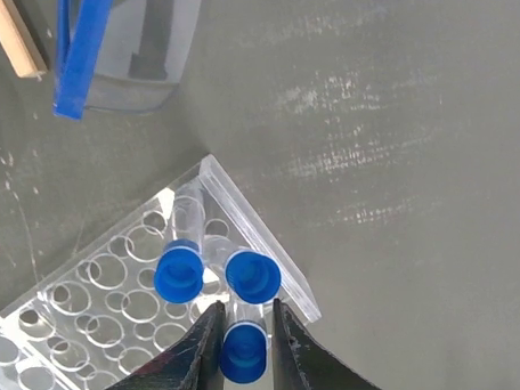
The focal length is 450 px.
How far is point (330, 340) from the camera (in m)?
0.230
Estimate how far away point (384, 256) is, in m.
0.214
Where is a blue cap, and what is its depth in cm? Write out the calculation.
Pixel: (252, 273)
Edge pixels: (233, 255), (273, 296)
Apparent span = sqrt((273 - 233)^2 + (296 - 255)^2) = 57 px
Physical span: about 1.5 cm
Distance = focal length * physical span / apparent span = 450 * 1.5 / 57 = 11.8 cm
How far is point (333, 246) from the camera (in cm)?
21.0
